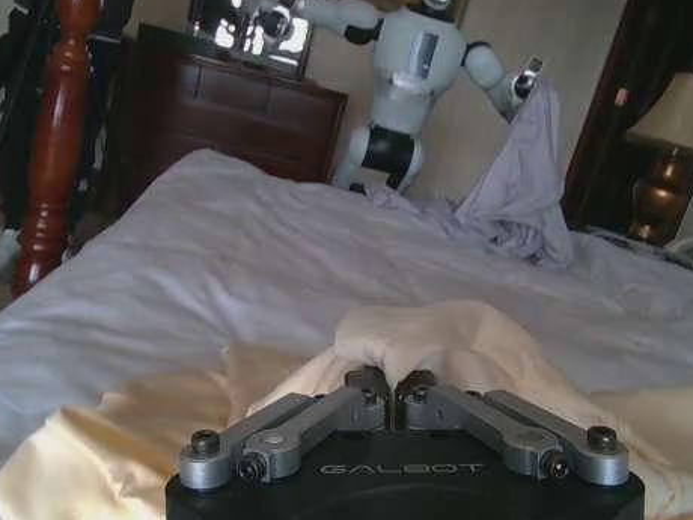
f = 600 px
### hey which is further back, the spot at pixel (x=342, y=217) or the spot at pixel (x=515, y=58)
Use a full sentence.
Of the spot at pixel (x=342, y=217) and the spot at pixel (x=515, y=58), the one farther from the camera is the spot at pixel (x=515, y=58).

### is the spot at pixel (x=378, y=201) behind the spot at pixel (x=20, y=30) depth-wise
(Y/N)
N

### From the spot at pixel (x=515, y=58), how far is the spot at pixel (x=252, y=55) in feet? Use a full sentence.
The Euclidean distance from the spot at pixel (x=515, y=58) to the spot at pixel (x=252, y=55) measures 5.3 ft.

### I'd like the distance from the camera to the spot at pixel (x=255, y=122). Use feet. Use a full sentence.
Along the camera's viewing axis, the spot at pixel (x=255, y=122) is 10.2 ft out.

### How far are the spot at pixel (x=378, y=201) and the spot at pixel (x=342, y=217) from each other in feet? Use a full sentence.
The real-world distance between the spot at pixel (x=378, y=201) and the spot at pixel (x=342, y=217) is approximately 0.9 ft.

### In this picture, how far from the camera is the spot at pixel (x=636, y=287) in feet? Use a full sentence.
The photo places the spot at pixel (x=636, y=287) at a depth of 4.5 ft.

